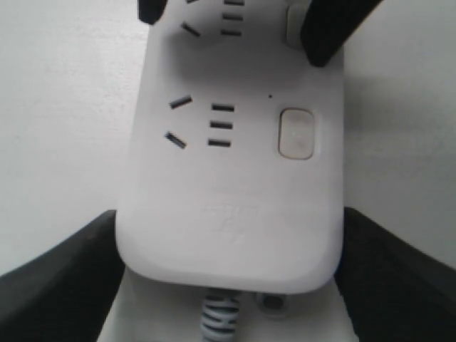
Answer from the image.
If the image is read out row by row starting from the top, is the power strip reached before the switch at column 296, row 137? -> no
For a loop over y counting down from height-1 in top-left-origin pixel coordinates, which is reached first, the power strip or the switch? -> the power strip
